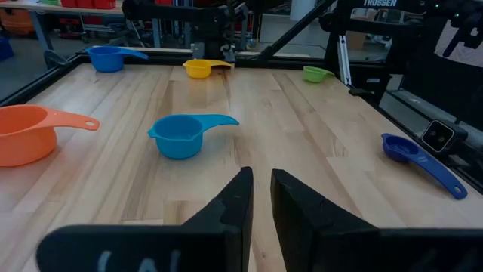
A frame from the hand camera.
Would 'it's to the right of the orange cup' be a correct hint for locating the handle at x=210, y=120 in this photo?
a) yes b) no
a) yes
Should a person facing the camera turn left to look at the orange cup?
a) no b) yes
a) no
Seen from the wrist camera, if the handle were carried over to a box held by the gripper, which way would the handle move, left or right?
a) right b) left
a) right
